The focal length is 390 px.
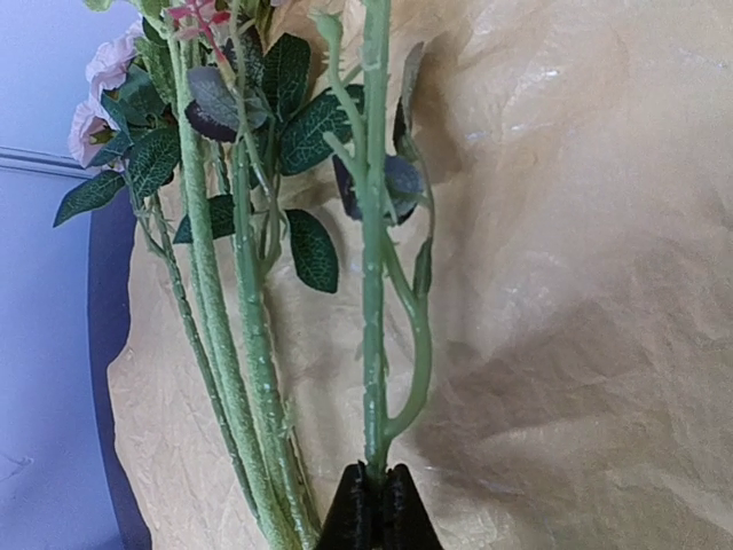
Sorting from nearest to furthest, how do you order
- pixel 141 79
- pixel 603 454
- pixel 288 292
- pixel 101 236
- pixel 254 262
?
pixel 603 454 < pixel 254 262 < pixel 288 292 < pixel 141 79 < pixel 101 236

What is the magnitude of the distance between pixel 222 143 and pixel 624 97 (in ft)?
0.384

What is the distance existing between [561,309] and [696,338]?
0.031m

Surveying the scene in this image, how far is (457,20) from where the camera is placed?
0.089 m

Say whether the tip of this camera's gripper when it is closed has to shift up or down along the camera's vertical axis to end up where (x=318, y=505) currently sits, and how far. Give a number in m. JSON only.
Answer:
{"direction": "down", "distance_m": 0.031}

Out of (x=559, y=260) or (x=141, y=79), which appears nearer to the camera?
(x=559, y=260)

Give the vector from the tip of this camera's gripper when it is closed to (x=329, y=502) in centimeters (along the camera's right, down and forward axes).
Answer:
(-1.7, 2.7, 3.0)

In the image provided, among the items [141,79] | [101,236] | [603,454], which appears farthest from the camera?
[101,236]

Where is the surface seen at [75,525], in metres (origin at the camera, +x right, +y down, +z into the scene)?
(-0.489, 0.416, 0.412)

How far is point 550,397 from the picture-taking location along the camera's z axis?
0.255ft

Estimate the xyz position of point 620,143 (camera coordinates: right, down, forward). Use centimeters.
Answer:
(5.1, -2.6, 6.5)

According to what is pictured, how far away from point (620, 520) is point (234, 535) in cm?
18.8

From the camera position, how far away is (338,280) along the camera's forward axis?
0.124 m

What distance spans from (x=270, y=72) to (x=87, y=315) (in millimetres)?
596

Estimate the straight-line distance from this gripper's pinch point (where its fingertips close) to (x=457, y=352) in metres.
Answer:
0.040

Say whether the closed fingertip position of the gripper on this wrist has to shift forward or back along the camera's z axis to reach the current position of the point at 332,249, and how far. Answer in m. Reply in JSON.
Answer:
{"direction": "forward", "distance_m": 0.034}

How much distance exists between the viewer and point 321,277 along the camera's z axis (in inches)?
4.83

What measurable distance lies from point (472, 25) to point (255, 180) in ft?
0.271

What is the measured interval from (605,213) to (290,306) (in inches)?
4.31

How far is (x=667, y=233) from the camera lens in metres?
0.060

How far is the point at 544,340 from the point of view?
0.079 m

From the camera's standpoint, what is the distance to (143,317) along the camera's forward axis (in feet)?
0.877

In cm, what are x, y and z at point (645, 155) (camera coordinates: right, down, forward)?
(5.5, -2.3, 6.2)

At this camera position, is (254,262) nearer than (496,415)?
No

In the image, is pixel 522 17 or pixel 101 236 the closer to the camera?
pixel 522 17

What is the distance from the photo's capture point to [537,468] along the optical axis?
3.07 inches

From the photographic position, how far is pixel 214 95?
111 millimetres
